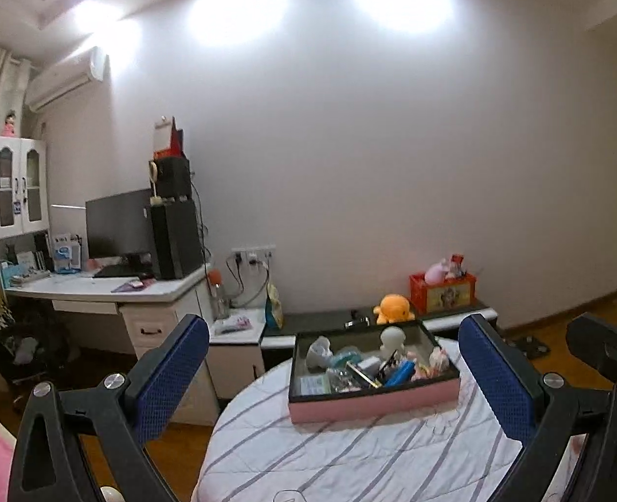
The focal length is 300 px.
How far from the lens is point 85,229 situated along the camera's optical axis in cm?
165.9

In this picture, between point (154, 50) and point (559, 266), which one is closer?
point (154, 50)

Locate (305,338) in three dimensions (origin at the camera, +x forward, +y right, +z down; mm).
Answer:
(639, -8, 191)

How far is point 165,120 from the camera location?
50.64 inches

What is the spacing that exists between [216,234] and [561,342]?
2256mm

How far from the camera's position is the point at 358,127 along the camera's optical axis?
1.484 meters

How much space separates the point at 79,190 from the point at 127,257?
685 millimetres

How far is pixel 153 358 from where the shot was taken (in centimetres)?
8.6

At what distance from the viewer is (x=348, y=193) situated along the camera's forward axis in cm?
154.7

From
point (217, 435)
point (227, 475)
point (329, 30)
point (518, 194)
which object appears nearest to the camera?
point (227, 475)

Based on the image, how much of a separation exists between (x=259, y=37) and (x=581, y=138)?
233.5 centimetres

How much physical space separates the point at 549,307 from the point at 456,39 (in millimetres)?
1937

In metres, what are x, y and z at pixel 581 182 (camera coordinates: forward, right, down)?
(1.466, 1.954, -0.452)

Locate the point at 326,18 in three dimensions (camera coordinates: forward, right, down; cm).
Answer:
(137.1, 8.1, -134.1)

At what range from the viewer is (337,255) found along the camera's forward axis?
1.605 m

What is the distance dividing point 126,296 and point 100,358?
129.3cm

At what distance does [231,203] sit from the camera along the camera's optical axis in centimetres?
157.8

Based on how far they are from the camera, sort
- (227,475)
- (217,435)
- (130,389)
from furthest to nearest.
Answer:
(217,435)
(227,475)
(130,389)

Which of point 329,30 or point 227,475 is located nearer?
point 227,475

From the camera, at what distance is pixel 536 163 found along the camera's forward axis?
4.815 feet

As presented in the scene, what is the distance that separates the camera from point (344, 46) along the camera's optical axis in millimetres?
1402

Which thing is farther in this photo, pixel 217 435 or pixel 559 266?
pixel 559 266

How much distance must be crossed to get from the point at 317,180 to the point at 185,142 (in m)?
0.782
